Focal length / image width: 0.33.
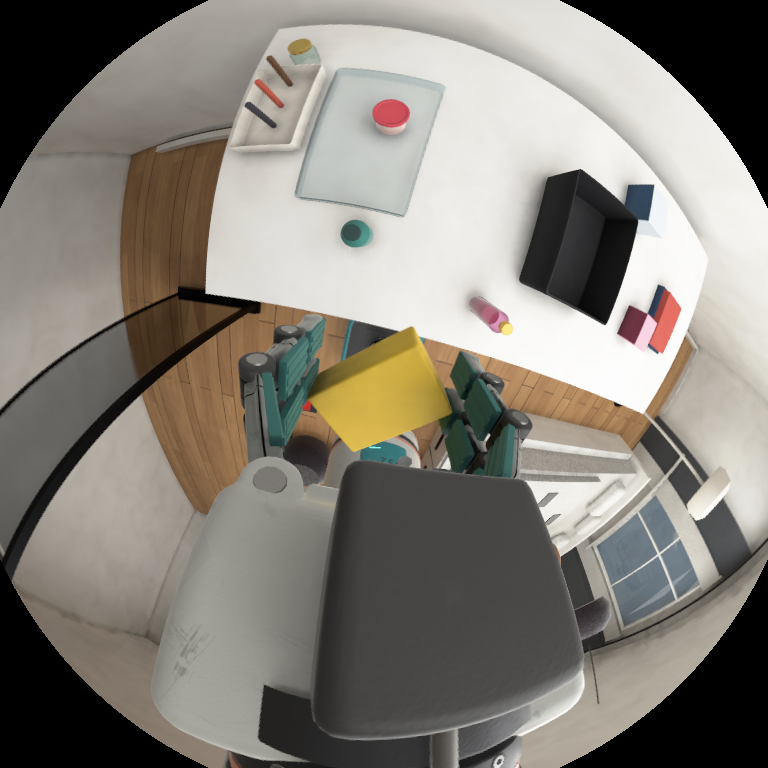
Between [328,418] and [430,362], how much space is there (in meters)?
0.07

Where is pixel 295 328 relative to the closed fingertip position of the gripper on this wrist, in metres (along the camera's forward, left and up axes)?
(-0.032, 0.044, 0.024)

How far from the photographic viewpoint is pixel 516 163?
368 mm

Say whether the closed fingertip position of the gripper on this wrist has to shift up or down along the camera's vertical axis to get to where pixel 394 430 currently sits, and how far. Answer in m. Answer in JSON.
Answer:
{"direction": "down", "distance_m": 0.031}

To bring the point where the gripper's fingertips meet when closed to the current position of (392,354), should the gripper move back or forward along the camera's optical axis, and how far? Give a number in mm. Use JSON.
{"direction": "back", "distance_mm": 23}

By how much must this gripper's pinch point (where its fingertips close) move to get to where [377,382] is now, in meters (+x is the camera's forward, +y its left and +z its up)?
(-0.016, 0.004, -0.003)

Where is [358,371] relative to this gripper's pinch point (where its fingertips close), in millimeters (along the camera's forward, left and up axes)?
(-18, 14, 3)

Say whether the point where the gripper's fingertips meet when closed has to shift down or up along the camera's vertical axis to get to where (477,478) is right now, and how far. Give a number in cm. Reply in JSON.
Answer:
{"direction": "down", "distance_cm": 1.8}

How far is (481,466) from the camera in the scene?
0.364 feet

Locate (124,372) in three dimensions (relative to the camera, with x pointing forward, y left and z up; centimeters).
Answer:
(63.8, 104.0, 4.6)

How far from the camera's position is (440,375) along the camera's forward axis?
72.20 inches

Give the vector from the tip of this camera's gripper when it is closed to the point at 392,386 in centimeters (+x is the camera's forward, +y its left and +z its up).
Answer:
(-1.5, -0.4, -0.5)

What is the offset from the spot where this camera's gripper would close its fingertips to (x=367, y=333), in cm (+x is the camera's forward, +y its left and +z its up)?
(131.7, 9.7, 29.2)

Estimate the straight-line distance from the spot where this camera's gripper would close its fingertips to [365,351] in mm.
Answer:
20

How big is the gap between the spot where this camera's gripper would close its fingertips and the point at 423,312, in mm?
468

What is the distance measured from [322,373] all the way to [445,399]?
78mm

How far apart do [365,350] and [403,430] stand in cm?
5.3

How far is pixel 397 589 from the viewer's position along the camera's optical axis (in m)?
0.02

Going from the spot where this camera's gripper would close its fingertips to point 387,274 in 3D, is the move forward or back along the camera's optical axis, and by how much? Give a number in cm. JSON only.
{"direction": "forward", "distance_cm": 38.3}

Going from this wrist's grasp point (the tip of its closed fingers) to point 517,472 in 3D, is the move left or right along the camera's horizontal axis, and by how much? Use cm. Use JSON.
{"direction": "right", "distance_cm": 4.3}
